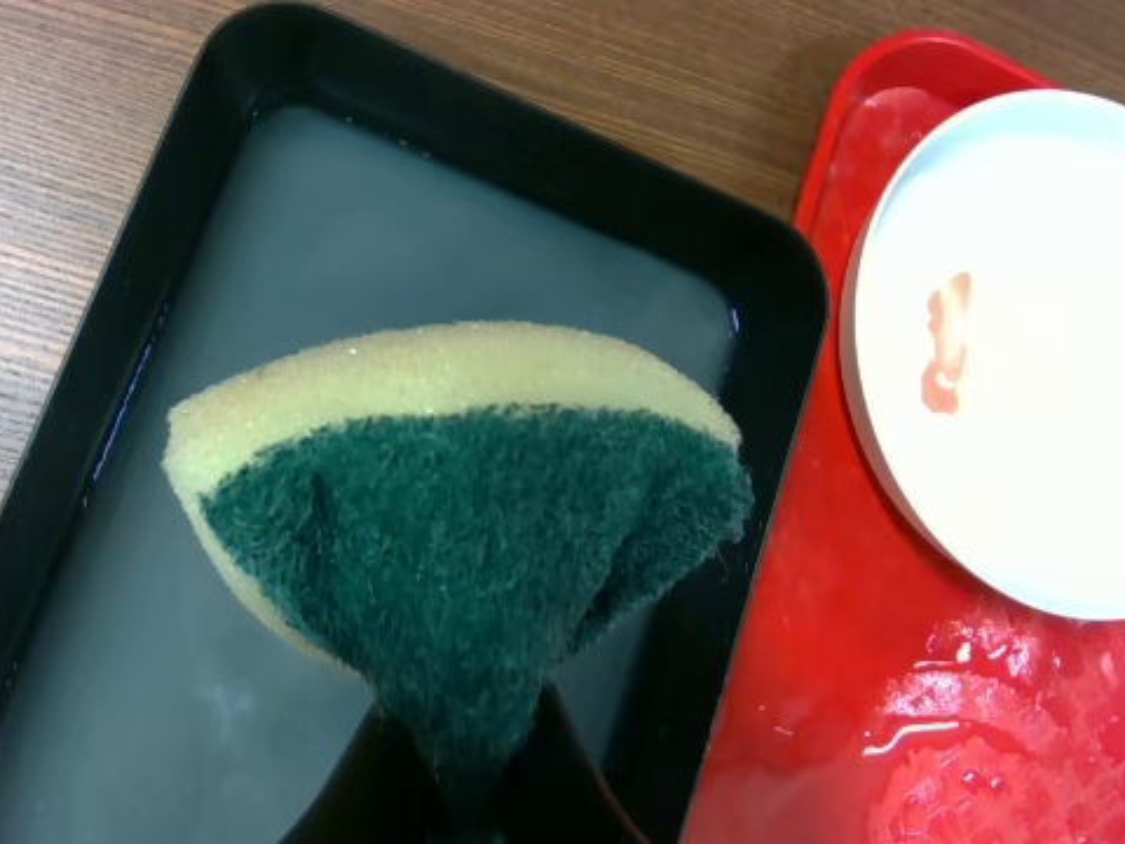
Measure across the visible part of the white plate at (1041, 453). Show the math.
Actual size ≈ 18.4 cm
Edges: (1031, 92), (1031, 603)
Size in pixels = 603 − 92 = 511 px
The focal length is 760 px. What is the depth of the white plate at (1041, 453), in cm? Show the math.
Distance from the camera = focal length × actual size / size in pixels = 760 × 18.4 / 511 = 27.4 cm
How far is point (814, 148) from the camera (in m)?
0.261
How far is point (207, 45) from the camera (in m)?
0.192
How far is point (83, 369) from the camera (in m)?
0.186
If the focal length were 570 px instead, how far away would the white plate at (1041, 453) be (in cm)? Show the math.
Distance from the camera = focal length × actual size / size in pixels = 570 × 18.4 / 511 = 20.5 cm
